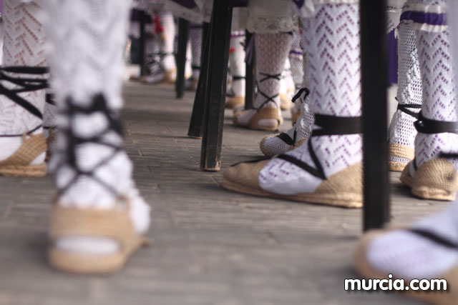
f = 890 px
Query: Give an estimate of the distance between the wooden pole leg seen at (200, 88) and the espadrille sandal seen at (330, 186).
A: 0.78 m B: 1.23 m
Result: A
Query: Give an estimate of the distance between the white sock seen at (325, 98) and the black lace crisscross on leg seen at (94, 139).
A: 0.49 m B: 0.27 m
Result: A
Query: With the gripper opened to 0.04 m, will the black lace crisscross on leg seen at (94, 139) fit between the fingers?
A: Yes B: No
Result: B
Query: How much length does the espadrille sandal seen at (330, 186) have?
A: 0.35 m B: 0.24 m
Result: B
Query: Could you tell me whether the white sock seen at (325, 98) would fit into a gap 0.04 m wide?
A: No B: Yes
Result: A
Query: From this vantage point, how far off is the espadrille sandal seen at (330, 186)?
A: 0.47 m B: 0.69 m C: 1.51 m D: 1.02 m
Result: C
